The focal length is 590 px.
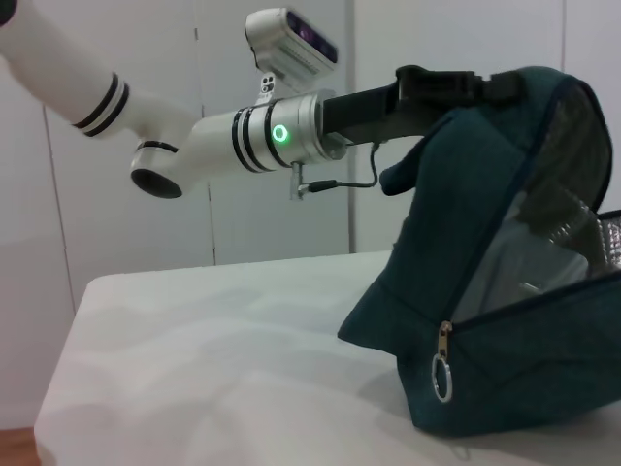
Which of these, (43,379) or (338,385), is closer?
(338,385)

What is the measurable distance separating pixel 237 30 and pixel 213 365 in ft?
2.910

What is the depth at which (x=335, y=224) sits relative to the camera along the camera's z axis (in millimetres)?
1458

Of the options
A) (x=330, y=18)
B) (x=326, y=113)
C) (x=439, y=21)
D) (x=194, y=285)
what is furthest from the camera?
(x=330, y=18)

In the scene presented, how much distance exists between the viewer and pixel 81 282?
4.648 ft

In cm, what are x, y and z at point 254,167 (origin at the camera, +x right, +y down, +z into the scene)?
(-5.6, -6.0, 52.4)

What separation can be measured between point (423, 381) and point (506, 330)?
0.255ft

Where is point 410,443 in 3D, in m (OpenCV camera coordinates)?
(0.066, 0.146, 0.414)

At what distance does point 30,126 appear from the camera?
1.283 m

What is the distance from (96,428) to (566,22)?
625 mm

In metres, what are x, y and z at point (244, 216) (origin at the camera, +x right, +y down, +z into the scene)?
(-0.176, -0.043, 1.416)

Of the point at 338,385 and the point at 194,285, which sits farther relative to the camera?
the point at 194,285

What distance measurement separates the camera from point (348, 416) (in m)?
0.445

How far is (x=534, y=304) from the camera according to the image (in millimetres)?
341

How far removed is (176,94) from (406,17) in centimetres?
50.9

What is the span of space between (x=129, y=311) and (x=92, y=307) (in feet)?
0.144

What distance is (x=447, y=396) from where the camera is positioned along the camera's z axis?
379mm

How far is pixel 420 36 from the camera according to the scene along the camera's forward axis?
988 mm

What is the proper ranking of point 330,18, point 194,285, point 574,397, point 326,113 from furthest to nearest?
point 330,18 > point 194,285 > point 326,113 > point 574,397

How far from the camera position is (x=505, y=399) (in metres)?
0.372

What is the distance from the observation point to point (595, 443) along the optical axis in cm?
42.1

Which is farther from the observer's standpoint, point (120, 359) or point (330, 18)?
point (330, 18)

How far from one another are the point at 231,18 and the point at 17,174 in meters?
0.584
